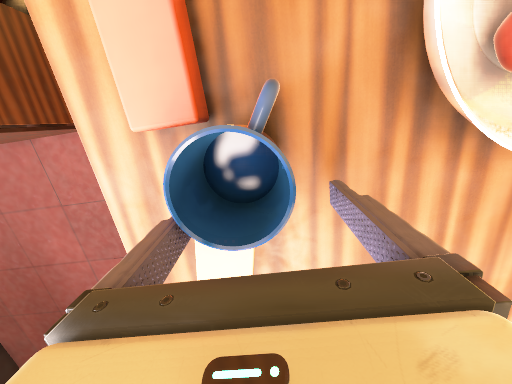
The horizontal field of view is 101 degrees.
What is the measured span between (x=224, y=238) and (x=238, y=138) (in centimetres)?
9.9

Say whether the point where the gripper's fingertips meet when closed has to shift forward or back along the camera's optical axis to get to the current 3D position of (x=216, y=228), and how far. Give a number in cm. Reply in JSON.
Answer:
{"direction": "back", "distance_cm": 3.3}

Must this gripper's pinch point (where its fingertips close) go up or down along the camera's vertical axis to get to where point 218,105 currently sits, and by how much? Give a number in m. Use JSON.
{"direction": "up", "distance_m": 0.093}

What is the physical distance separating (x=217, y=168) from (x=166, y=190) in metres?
0.08

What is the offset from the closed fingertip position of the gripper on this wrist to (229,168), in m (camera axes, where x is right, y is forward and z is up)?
(-0.034, 0.010, 0.033)

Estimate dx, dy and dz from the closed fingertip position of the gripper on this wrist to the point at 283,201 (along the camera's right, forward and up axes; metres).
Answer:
(0.014, -0.046, 0.002)

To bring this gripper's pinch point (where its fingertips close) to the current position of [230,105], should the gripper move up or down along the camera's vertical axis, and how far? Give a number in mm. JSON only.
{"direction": "up", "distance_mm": 92}

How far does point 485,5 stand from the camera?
0.17 m

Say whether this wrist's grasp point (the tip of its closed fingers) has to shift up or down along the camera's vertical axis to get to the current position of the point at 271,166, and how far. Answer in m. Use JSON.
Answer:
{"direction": "up", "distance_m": 0.035}

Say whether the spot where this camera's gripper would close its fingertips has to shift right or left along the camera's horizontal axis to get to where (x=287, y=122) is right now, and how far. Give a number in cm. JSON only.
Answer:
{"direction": "right", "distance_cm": 2.4}

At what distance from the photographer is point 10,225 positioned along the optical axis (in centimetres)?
119.5

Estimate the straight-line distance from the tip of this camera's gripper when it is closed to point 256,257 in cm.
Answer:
8.9

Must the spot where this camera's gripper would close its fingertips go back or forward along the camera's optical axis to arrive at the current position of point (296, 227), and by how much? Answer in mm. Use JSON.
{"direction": "forward", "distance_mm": 36}

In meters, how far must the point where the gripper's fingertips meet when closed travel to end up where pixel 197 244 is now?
0.08

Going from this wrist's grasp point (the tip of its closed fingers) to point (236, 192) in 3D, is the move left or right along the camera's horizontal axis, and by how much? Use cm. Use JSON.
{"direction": "left", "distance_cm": 2.8}

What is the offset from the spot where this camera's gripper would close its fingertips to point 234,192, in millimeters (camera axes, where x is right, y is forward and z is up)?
(-30, 18, 8)

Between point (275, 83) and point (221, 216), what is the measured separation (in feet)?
0.39

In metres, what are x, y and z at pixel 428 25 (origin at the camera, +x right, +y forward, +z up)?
(0.116, 0.142, 0.112)

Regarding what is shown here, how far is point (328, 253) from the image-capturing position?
25.4 cm

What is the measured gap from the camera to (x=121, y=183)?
233mm
